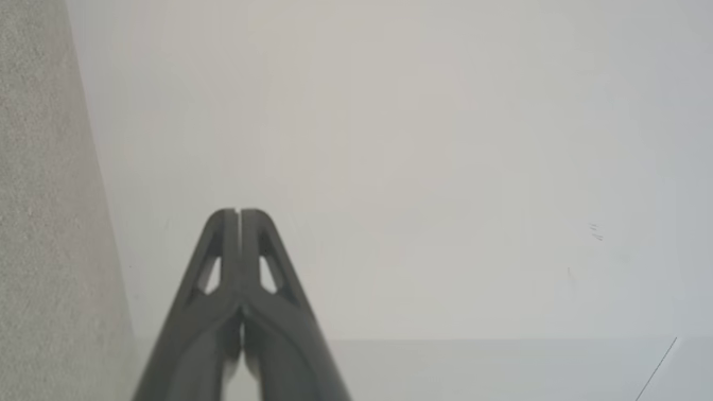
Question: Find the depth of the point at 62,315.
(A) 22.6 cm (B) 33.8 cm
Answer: (B)

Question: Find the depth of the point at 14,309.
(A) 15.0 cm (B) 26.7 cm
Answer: (B)

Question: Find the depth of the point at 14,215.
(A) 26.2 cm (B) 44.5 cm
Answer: (A)

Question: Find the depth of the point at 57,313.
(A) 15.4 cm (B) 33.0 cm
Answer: (B)

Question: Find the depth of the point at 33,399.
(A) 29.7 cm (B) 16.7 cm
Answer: (A)

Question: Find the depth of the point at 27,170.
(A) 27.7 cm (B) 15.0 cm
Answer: (A)

